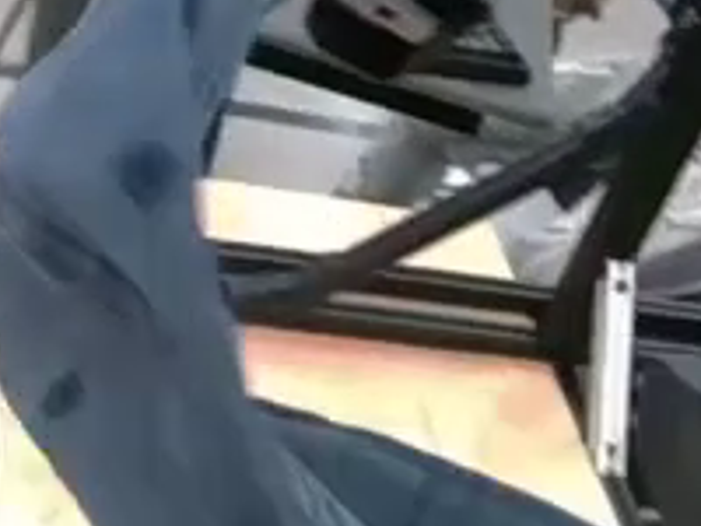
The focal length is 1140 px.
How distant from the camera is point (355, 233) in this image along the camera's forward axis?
96.7cm

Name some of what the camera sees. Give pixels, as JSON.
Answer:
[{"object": "hat", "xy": [159, 359]}]

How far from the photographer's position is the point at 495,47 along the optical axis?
1146 mm

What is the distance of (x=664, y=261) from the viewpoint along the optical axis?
5.023 ft

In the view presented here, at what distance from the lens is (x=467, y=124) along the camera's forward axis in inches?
44.80

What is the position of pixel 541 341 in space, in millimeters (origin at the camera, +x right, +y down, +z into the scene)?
(145, 60, 921)

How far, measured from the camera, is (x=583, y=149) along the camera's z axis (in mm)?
813

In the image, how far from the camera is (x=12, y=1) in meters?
2.95

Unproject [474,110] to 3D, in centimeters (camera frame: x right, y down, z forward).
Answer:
(11.7, -15.0, 112.8)

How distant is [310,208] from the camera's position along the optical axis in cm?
97.6

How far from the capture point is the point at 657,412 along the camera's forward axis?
109mm

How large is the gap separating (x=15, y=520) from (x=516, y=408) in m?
0.39

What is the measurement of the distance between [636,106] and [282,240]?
0.957 ft
